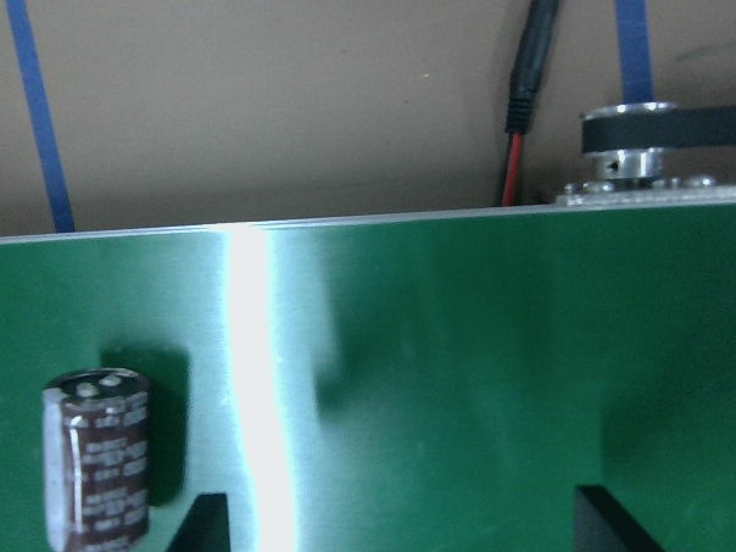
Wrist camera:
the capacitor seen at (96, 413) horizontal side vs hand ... left
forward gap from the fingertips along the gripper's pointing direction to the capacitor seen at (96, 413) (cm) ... 1
